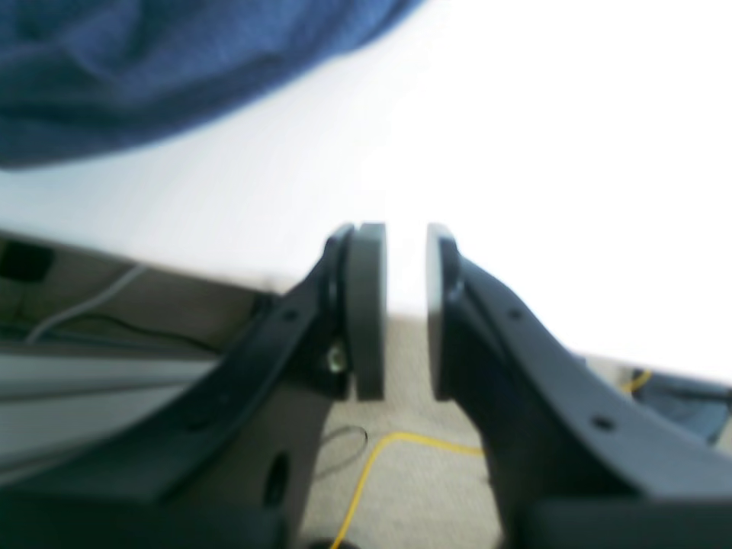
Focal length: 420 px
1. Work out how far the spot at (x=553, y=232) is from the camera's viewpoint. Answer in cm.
18.9 cm, roughly.
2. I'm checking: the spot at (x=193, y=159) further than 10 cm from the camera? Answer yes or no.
Yes
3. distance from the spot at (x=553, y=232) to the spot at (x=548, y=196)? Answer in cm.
It's about 1.8 cm.
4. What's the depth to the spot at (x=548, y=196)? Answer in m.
0.193 m or so.
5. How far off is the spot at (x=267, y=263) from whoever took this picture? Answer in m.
0.179 m or so.
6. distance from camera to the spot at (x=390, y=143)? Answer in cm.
Close to 19.3 cm.
